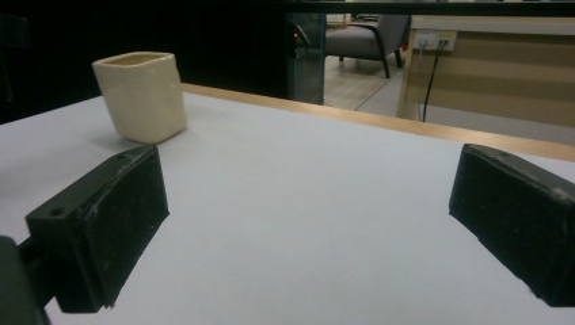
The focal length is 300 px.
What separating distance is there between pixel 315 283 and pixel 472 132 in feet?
1.278

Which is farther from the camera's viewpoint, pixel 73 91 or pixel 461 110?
pixel 461 110

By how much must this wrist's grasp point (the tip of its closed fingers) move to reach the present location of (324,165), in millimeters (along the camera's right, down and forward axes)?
(36, -2, 237)

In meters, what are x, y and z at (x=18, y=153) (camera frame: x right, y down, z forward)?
(-0.364, -0.012, 0.396)

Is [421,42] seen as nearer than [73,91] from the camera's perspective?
No

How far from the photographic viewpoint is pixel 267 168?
34.7 centimetres

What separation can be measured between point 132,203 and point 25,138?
509 mm

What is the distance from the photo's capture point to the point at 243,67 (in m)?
1.533

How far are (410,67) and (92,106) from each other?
1.392m

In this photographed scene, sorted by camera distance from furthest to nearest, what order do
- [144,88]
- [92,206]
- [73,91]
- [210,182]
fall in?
[73,91], [144,88], [210,182], [92,206]

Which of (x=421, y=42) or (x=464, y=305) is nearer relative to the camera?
(x=464, y=305)

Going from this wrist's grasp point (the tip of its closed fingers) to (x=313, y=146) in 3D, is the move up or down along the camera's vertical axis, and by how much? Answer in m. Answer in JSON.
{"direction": "up", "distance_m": 0.027}

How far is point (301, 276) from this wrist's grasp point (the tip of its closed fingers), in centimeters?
13.0

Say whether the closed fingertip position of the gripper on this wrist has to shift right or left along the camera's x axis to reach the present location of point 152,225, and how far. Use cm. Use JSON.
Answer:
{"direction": "left", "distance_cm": 4.7}

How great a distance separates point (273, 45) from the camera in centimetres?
152.0

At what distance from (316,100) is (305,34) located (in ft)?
1.872

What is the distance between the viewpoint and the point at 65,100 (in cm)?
109.3

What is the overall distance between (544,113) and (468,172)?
1.615 metres

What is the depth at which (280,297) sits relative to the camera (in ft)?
0.664

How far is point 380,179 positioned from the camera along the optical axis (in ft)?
1.053

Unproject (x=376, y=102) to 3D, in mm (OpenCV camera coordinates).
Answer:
(776, -524, 2562)

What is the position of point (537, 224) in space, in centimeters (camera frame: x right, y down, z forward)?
(5.7, 1.4, 6.7)

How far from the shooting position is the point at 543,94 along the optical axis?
49.17 inches

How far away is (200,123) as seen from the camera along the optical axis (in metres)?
0.470

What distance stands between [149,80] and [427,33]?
54.33 inches

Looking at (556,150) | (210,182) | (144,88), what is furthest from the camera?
(556,150)

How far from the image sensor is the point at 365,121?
509 millimetres
